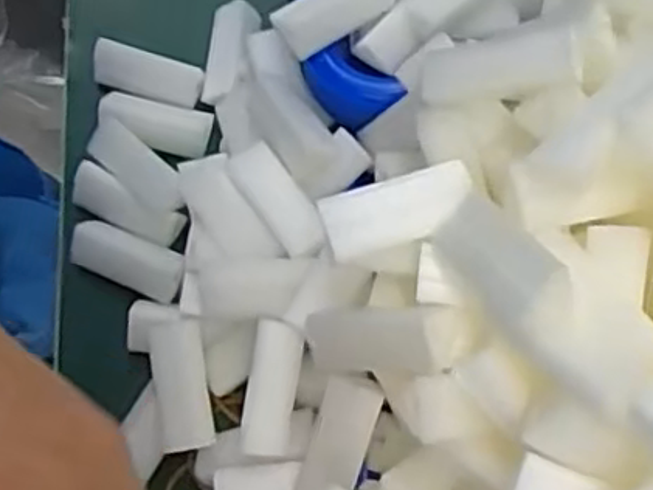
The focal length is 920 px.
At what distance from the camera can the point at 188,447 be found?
1.081 ft

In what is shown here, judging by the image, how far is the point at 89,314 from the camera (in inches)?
14.22

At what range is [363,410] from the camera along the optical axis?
0.31 m

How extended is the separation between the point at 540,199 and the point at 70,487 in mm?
144

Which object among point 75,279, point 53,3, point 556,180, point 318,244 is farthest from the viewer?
point 53,3

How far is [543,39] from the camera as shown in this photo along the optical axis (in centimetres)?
27.0

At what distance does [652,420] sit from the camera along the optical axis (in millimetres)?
206

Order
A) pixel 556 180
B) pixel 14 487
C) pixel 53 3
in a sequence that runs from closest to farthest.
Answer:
pixel 14 487
pixel 556 180
pixel 53 3

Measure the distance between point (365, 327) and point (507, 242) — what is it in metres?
0.06

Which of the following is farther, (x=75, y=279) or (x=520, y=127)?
(x=75, y=279)

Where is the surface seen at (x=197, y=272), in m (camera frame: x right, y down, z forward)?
(-0.047, 0.010, 0.338)

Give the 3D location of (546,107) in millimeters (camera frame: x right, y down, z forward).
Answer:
(64, -40, 267)

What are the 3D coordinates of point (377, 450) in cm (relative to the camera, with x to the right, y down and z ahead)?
(1.7, 6.9, 31.1)

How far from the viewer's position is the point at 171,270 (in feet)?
1.16

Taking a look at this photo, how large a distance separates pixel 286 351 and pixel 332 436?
0.107 ft

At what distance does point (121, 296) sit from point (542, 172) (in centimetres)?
18.2

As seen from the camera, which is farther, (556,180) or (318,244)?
(318,244)

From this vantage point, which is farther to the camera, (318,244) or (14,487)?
(318,244)

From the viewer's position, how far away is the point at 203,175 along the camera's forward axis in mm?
344

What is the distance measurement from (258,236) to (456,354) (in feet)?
0.31

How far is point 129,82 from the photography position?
1.272 feet

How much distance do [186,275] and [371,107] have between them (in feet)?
0.30

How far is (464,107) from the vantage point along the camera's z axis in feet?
0.91
